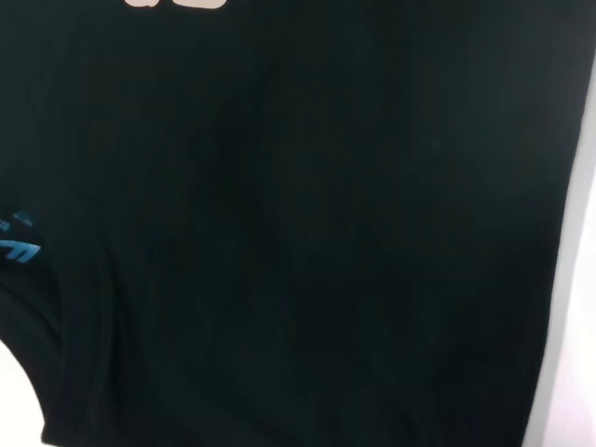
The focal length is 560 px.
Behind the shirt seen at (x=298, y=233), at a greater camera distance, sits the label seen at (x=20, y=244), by 5.5 centimeters.
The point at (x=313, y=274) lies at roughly 23.3 centimeters from the camera.
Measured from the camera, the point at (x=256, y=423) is 23.2 centimeters away.
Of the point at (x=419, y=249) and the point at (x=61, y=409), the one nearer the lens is the point at (x=419, y=249).
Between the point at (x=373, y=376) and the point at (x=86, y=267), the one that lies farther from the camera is the point at (x=86, y=267).
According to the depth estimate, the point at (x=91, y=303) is 26.9 centimeters from the camera.
